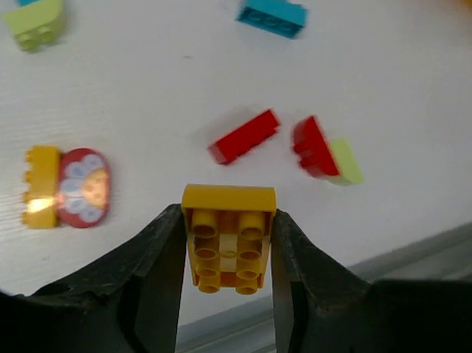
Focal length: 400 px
Q1. Would the red brick near (245, 136) turn out narrow enough for fingers spreading to 1 centimeter? Yes or no?
A1. no

Q2. With respect to the yellow brick near (227, 235), where is the red brick near (245, 136) in depth from the camera: farther or closer?
A2. farther

Q3. With respect to the picture, does the red brick near (245, 136) head down or up to reach the yellow brick near (227, 235)?
A3. down

Q4. To get the teal brick near (271, 11) onto the yellow brick near (227, 235), is the required image direction down or up?
A4. down

Q5. If someone dragged the teal brick near (271, 11) to the yellow brick near (227, 235), would that drag bring the object closer to the camera or farther from it?
A5. closer

